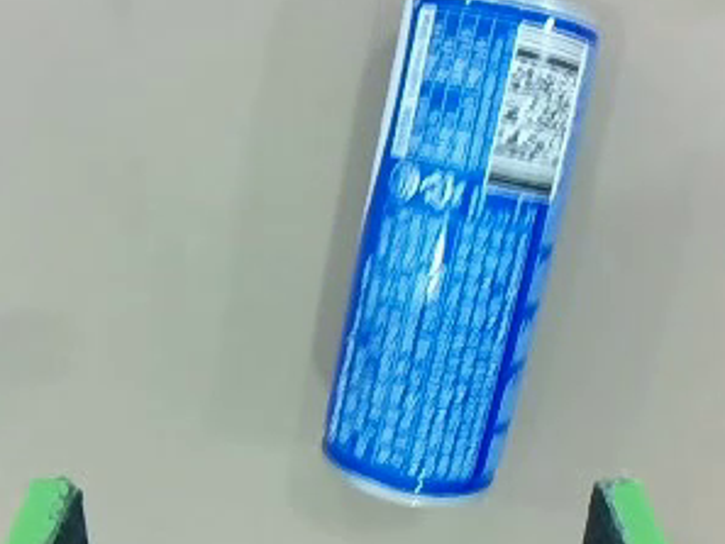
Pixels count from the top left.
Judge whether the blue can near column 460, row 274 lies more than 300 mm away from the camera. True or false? False.
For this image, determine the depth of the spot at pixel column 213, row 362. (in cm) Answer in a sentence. The spot at pixel column 213, row 362 lies at roughly 28.0 cm from the camera.
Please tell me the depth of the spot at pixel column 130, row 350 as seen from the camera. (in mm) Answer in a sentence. In this image, the depth of the spot at pixel column 130, row 350 is roughly 278 mm.
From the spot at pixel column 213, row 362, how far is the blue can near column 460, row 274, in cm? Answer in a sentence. A straight line from the spot at pixel column 213, row 362 to the blue can near column 460, row 274 would be 9.7 cm long.
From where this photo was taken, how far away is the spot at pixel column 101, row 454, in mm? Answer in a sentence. From the viewpoint of this photo, the spot at pixel column 101, row 454 is 285 mm away.
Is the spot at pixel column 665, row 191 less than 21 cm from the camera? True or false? False.
